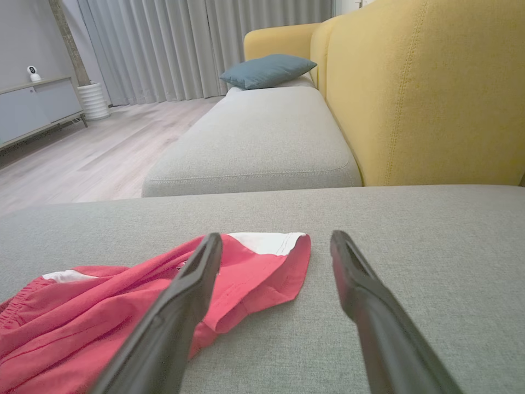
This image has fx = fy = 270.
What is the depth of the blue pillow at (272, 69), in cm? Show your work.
True size: about 52.1 cm
Edges: (228, 82), (309, 60)
Apparent size = sqrt((309 - 228)^2 + (82 - 60)^2) = 84 px
Depth = focal length * true size / apparent size = 270 * 52.1 / 84 = 167.5 cm
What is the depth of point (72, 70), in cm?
286.1
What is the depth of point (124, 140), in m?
2.220
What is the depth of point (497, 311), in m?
0.234
